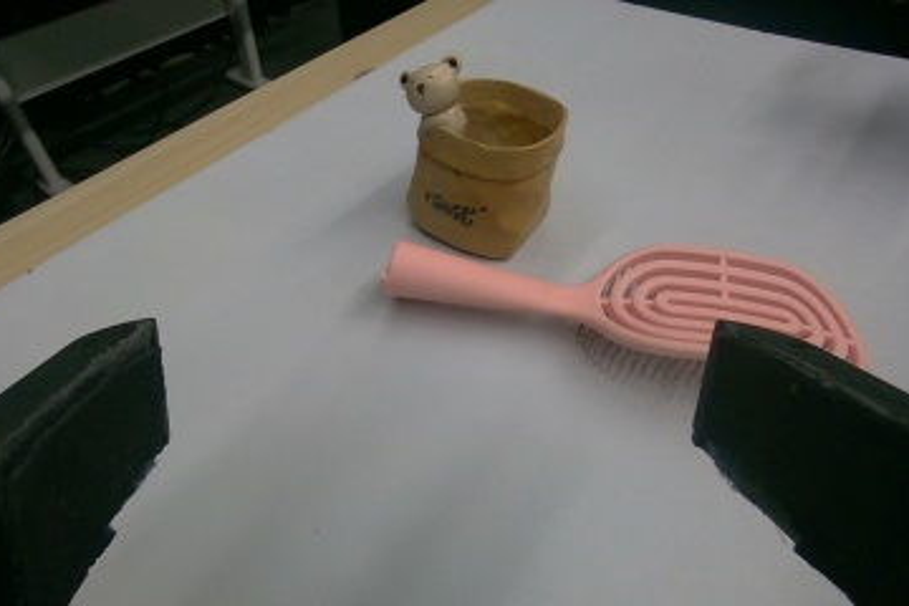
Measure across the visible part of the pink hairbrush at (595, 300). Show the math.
True span ≈ 21.3 cm
Edges: (392, 295), (841, 308)
Span in the image = √((841 − 392)² + (308 − 295)²) = 449 px
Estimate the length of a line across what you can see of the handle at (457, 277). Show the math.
True span ≈ 9.8 cm
Edges: (386, 267), (581, 295)
Span in the image = √((581 − 386)² + (295 − 267)²) = 197 px
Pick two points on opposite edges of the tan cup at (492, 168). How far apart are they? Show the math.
True span ≈ 7.0 cm
Edges: (420, 151), (548, 181)
Span in the image = √((548 − 420)² + (181 − 151)²) = 131 px
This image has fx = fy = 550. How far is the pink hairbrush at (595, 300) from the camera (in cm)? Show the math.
Depth = focal length × true span / span in the image = 550 × 21.3 / 449 = 26.1 cm
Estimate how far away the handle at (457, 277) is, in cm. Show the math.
Depth = focal length × true span / span in the image = 550 × 9.8 / 197 = 27.4 cm
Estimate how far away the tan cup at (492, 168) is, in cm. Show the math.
Depth = focal length × true span / span in the image = 550 × 7.0 / 131 = 29.4 cm
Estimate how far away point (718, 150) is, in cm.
39.5
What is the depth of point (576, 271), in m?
0.319
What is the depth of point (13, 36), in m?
1.361
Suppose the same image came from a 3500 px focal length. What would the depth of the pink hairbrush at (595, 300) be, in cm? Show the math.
Depth = focal length × true span / span in the image = 3500 × 21.3 / 449 = 166.0 cm
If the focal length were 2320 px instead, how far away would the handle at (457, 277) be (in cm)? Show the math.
Depth = focal length × true span / span in the image = 2320 × 9.8 / 197 = 115.4 cm
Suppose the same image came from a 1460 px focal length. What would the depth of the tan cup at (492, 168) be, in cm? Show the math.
Depth = focal length × true span / span in the image = 1460 × 7.0 / 131 = 78.0 cm
